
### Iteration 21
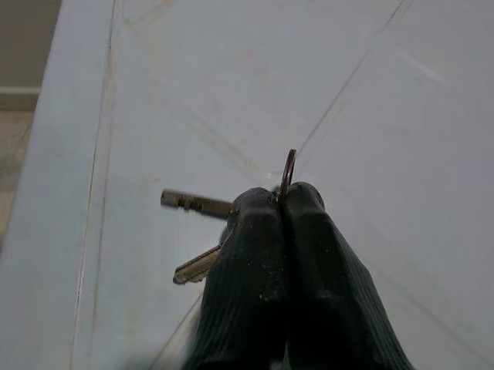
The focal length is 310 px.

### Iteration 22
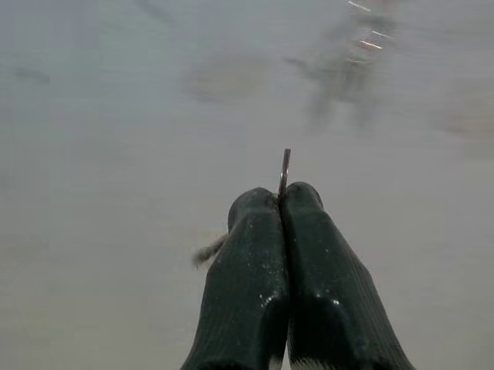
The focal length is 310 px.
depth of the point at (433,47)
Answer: Along the camera's viewing axis, the point at (433,47) is 294 millimeters out.
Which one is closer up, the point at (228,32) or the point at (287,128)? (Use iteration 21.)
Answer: Comparing how far the point at (228,32) and the point at (287,128) are from the camera, the nearer is the point at (287,128).
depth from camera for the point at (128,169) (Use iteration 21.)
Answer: From the look of it, the point at (128,169) is 123 millimeters from the camera.
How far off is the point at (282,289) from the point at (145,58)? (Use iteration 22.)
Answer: The point at (282,289) lies at a distance from the point at (145,58) of about 297 millimeters.
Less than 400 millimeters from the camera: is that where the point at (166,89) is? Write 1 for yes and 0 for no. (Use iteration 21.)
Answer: 1
